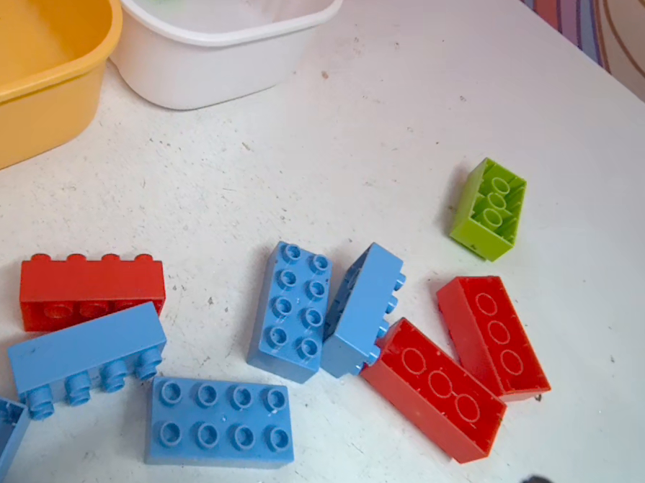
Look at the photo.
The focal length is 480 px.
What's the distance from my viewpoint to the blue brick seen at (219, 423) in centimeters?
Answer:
20.4 centimetres.
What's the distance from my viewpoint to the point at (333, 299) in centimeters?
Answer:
29.0 centimetres.
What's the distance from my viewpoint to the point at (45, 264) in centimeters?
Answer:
19.1 centimetres.
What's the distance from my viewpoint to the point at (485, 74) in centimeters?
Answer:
49.3 centimetres.
